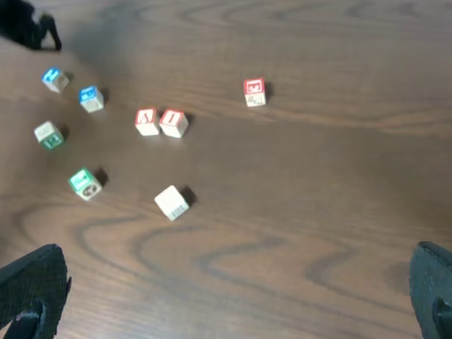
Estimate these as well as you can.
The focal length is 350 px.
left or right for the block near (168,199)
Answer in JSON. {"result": "left"}
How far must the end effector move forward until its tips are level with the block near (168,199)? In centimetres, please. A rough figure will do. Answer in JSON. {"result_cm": 33}
